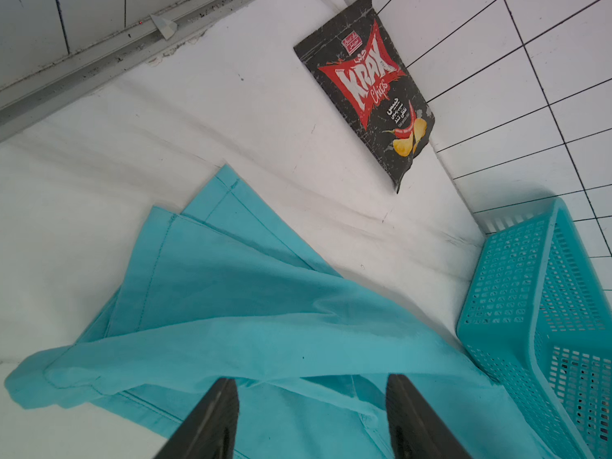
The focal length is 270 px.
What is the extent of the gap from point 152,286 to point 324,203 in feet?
0.596

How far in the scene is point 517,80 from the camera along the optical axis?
350mm

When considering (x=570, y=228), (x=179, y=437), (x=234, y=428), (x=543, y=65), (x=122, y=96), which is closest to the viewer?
(x=179, y=437)

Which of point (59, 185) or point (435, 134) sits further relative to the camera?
point (435, 134)

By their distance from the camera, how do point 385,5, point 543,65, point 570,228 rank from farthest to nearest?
point 570,228 → point 385,5 → point 543,65

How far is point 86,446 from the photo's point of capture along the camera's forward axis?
0.557 ft

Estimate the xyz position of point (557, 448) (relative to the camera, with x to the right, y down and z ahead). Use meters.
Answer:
(0.352, 0.288, 0.394)

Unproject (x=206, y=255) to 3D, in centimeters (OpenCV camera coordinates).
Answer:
(-8.1, 2.0, 22.2)

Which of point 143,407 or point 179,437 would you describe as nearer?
point 179,437

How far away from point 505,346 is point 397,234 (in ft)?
0.570

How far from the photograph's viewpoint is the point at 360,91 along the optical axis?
34.7 cm

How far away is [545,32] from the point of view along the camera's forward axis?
313 mm

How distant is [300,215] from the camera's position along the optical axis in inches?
11.16

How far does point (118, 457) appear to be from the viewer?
178 millimetres

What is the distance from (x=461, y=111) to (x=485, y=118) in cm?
3.3

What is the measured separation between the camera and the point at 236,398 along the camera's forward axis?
94mm

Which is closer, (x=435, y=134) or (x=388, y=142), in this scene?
(x=388, y=142)

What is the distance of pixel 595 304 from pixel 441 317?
30.7cm

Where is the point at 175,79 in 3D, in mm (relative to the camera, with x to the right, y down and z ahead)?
(-110, -118, 228)

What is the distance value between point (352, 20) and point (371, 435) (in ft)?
1.357

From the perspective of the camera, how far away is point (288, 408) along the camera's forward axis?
24.8cm

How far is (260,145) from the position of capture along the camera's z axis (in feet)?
0.878

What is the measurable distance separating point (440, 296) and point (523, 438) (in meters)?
0.198
